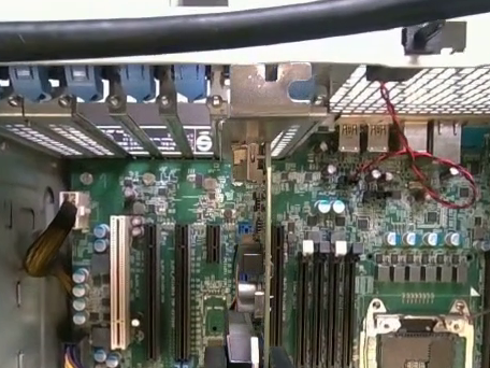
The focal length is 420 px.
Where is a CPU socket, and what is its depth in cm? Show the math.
Location: (417, 361)
Opposite edges: (359, 360), (473, 361)
Size in pixels = sqrt((473 - 359)^2 + (361 - 360)^2) = 114 px
Actual size ≈ 7.7 cm
Depth = focal length * actual size / size in pixels = 420 * 7.7 / 114 = 28.4 cm
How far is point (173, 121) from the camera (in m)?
0.183
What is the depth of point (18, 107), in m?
0.170
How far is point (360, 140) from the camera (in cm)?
26.5
